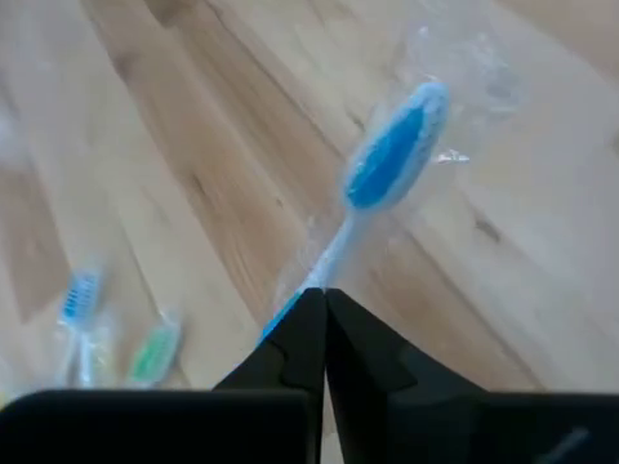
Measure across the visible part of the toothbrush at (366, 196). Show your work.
Physical size ≈ 13.8 cm
Opposite edges: (262, 335), (447, 89)
Size in pixels = √((447 - 262)² + (335 - 89)²) = 308 px
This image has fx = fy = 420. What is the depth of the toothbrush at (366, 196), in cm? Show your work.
Depth = focal length × physical size / size in pixels = 420 × 13.8 / 308 = 18.8 cm
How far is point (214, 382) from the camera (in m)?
0.191
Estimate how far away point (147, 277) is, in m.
0.225
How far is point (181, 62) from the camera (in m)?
0.263
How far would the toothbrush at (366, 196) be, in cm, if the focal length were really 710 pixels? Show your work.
Depth = focal length × physical size / size in pixels = 710 × 13.8 / 308 = 31.8 cm
